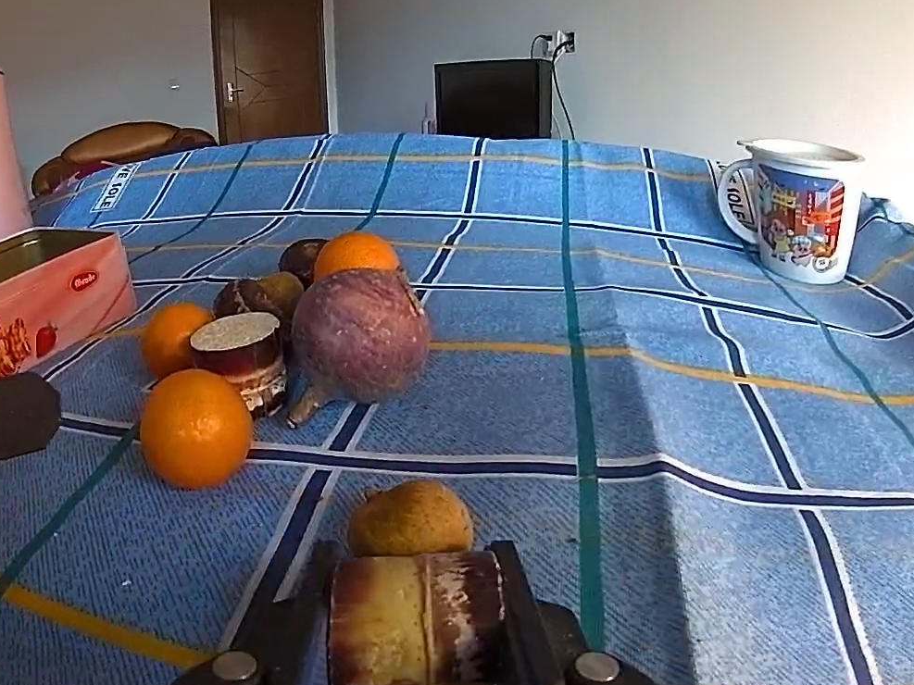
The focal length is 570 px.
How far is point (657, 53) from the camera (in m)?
1.188
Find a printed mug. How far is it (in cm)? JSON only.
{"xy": [790, 197], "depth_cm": 31.2}
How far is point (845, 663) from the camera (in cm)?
10.0
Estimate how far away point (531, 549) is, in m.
0.142
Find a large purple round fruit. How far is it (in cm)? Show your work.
Position in the image: (363, 335)
Endpoints: (294, 354), (426, 318)
Apparent size = √((426 - 294)² + (354 - 318)²) = 137 px
Physical size ≈ 4.6 cm
Depth = focal length × physical size / apparent size = 570 × 4.6 / 137 = 19.1 cm
